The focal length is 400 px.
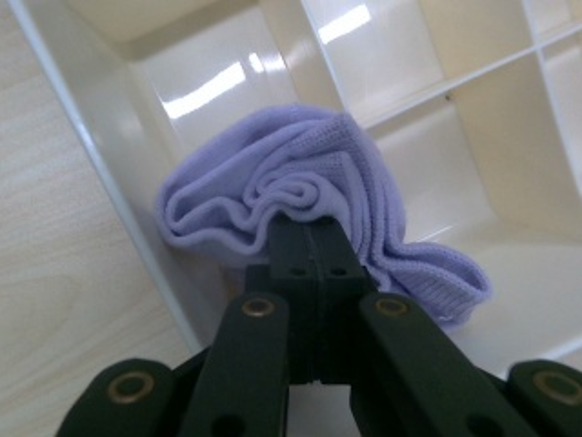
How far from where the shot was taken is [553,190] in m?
0.13

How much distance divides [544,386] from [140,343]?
0.472 feet

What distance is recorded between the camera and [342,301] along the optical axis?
7.9 cm

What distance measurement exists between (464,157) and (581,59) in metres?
0.06

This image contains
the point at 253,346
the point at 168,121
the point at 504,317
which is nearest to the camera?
the point at 253,346

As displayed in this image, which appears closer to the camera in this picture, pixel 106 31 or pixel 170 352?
pixel 106 31

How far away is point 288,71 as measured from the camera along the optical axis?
0.492ft

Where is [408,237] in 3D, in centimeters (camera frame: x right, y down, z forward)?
(4.8, 0.8, 16.7)

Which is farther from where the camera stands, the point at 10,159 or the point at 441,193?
the point at 441,193

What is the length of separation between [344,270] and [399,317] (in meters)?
0.01

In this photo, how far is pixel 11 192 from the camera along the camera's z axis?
142mm

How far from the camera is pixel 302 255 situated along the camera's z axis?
8.5 centimetres

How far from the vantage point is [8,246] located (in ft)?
0.48

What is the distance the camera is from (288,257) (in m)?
0.08

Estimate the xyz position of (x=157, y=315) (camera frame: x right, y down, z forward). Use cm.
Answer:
(-5.5, 4.0, 15.8)

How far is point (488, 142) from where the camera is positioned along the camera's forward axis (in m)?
0.15

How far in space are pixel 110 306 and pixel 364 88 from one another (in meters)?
0.13
